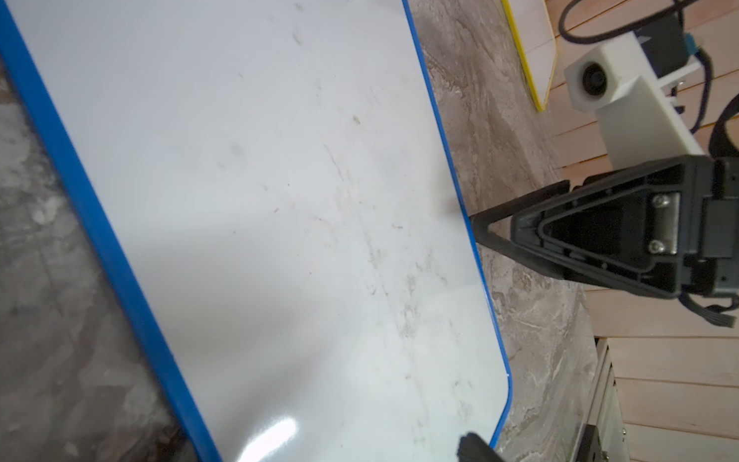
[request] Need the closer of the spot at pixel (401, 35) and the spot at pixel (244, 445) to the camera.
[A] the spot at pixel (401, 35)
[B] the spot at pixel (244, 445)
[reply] B
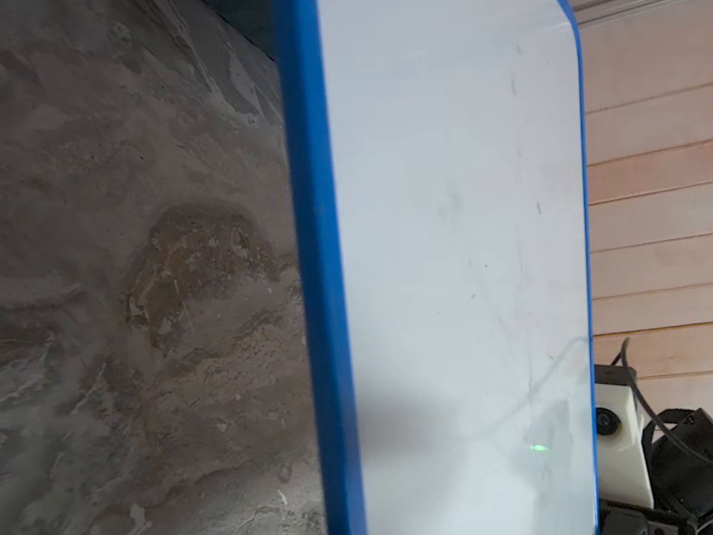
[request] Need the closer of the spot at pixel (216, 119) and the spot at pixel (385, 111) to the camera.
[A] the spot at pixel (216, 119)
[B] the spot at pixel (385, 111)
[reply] B
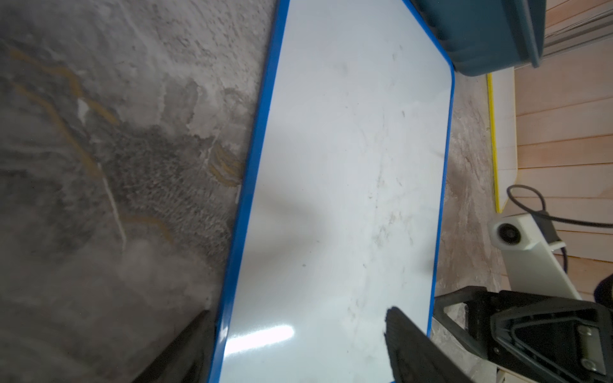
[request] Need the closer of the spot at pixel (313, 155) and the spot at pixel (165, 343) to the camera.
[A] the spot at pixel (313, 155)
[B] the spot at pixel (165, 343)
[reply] B
